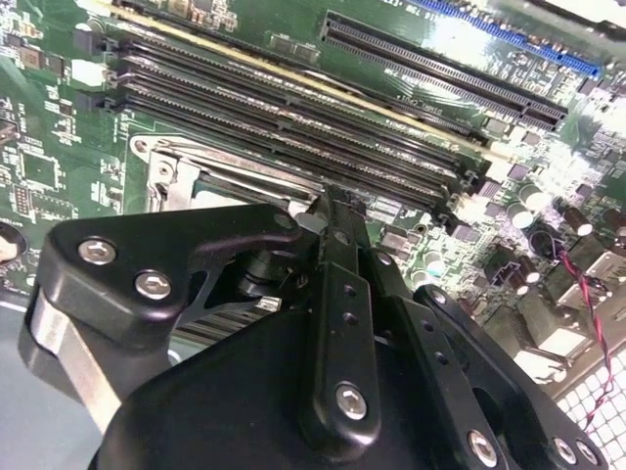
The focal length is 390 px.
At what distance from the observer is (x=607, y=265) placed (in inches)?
6.26

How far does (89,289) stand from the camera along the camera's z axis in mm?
64

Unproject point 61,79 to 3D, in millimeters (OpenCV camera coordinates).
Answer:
(-98, -60, 151)

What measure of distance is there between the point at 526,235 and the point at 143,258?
0.16 metres

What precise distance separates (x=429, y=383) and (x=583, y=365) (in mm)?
137

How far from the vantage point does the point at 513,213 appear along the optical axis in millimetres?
160

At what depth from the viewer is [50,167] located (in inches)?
6.80

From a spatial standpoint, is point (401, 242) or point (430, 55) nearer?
point (430, 55)

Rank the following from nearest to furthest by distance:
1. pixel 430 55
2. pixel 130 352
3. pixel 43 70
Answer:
1. pixel 130 352
2. pixel 430 55
3. pixel 43 70

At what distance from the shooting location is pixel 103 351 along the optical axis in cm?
6.5

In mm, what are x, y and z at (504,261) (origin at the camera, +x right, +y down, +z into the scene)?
(86, 13, 171)

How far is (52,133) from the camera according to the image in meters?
0.16

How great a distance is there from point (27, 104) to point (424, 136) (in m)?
0.16

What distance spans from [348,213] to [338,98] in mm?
44

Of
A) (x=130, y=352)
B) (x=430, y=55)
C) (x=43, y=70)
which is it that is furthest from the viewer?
(x=43, y=70)

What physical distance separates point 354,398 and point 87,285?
4.8cm

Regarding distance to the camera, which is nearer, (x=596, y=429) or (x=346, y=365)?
(x=346, y=365)

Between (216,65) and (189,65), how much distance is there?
10 mm

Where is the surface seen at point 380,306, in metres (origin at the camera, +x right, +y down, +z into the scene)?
(0.019, 0.020, 0.104)

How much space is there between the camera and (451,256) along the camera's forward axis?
0.18 metres

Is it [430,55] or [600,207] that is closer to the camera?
[430,55]

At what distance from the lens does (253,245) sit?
0.10 metres

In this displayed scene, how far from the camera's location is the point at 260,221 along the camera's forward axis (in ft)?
0.34
